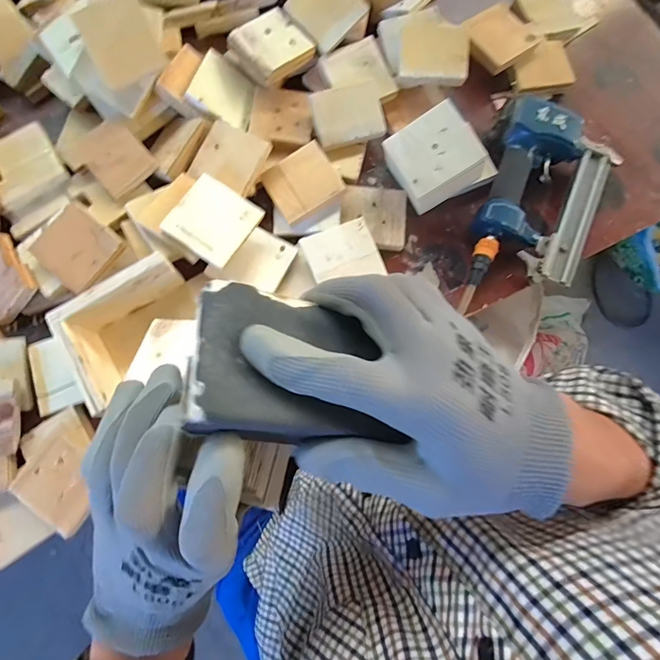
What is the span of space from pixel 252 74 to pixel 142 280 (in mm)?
323

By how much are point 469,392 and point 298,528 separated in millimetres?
298

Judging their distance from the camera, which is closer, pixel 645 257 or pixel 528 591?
pixel 528 591

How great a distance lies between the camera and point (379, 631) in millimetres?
256

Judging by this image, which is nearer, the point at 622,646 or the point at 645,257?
the point at 622,646

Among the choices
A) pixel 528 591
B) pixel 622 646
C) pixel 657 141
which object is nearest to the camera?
pixel 622 646

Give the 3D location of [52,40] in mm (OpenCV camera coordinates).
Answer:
(-370, -384, 488)

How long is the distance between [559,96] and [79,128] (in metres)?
0.71

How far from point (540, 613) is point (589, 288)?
1236 millimetres

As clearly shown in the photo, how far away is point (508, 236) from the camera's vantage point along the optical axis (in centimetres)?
54.1

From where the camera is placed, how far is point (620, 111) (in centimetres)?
63.1

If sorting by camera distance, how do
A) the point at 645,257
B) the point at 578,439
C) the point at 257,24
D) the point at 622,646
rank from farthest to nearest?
the point at 645,257 → the point at 257,24 → the point at 578,439 → the point at 622,646

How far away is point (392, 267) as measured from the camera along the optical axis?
0.55 metres

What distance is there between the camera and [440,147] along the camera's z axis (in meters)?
0.49

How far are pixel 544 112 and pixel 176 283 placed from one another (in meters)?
0.53

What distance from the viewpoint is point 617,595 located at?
0.629 ft

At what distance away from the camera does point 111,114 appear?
1.634ft

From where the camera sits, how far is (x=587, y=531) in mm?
238

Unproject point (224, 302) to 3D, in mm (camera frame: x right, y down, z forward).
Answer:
(-54, -14, 196)

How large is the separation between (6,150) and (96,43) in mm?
181

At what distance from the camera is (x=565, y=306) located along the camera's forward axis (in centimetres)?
114.0

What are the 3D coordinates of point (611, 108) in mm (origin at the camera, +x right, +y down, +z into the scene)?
(421, -337, 638)

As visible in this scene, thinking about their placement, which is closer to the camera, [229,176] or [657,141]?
[229,176]
